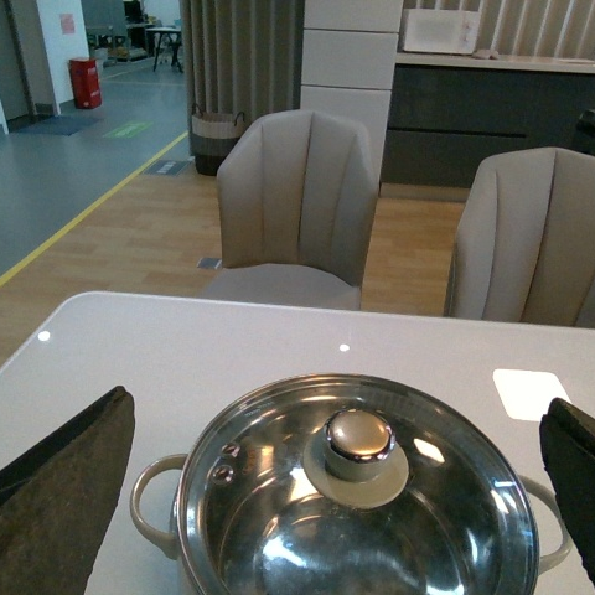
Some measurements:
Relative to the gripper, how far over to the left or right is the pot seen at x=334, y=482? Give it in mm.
right: 20
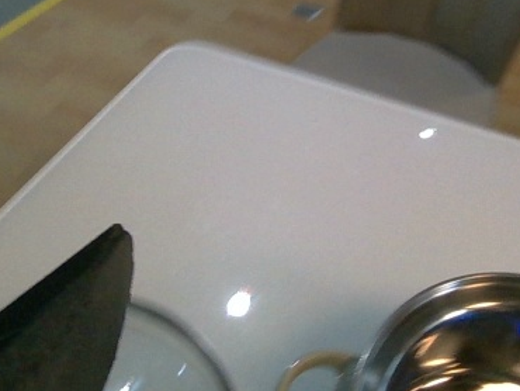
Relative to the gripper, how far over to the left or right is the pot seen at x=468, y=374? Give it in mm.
right: 105
